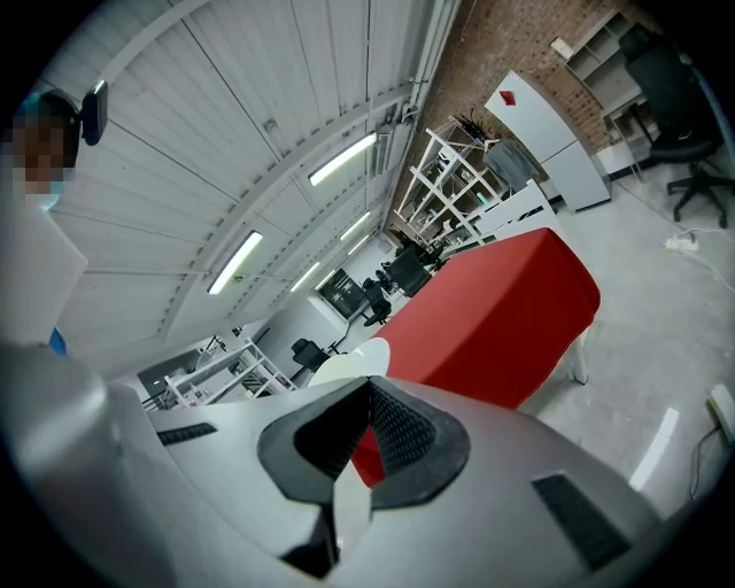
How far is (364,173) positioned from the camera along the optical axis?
116.31 inches

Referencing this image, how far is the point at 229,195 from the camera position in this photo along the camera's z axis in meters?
1.43

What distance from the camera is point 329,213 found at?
312.9cm

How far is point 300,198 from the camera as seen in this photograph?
2.38m

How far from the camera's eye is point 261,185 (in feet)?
5.36

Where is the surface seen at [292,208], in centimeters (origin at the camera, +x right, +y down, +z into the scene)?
(-123.7, -135.9, 241.5)

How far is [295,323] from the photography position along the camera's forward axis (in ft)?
11.90

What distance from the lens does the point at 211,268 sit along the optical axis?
1.92 meters

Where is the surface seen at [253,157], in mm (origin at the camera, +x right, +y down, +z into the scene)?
(-1225, -1426, 1313)

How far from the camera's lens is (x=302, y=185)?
2.20 meters

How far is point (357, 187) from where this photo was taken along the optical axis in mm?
3024

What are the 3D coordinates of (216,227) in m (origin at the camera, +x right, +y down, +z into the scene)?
(-1.840, -0.801, 1.583)
